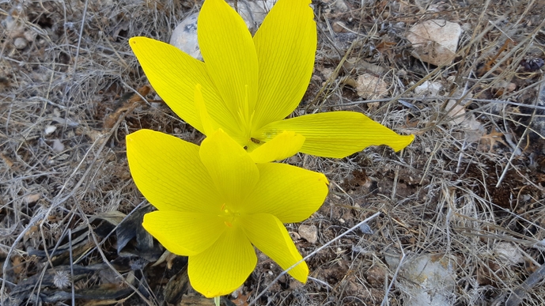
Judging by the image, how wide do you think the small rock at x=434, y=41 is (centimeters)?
2.4 centimeters
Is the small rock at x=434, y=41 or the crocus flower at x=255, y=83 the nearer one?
the crocus flower
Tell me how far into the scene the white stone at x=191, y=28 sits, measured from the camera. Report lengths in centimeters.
27.3 centimeters
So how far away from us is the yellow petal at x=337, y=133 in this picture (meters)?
0.195 meters
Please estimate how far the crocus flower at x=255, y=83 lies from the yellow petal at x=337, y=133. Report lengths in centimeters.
3.2 centimeters
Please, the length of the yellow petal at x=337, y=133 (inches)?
2.0 inches
